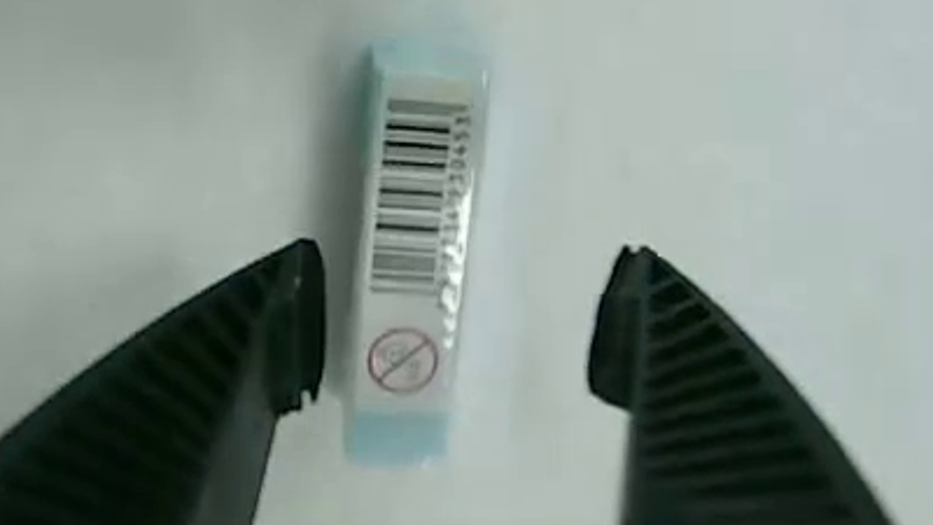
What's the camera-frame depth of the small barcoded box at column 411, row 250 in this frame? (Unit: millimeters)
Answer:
162 mm
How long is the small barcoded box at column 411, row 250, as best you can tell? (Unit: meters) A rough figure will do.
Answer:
0.07 m
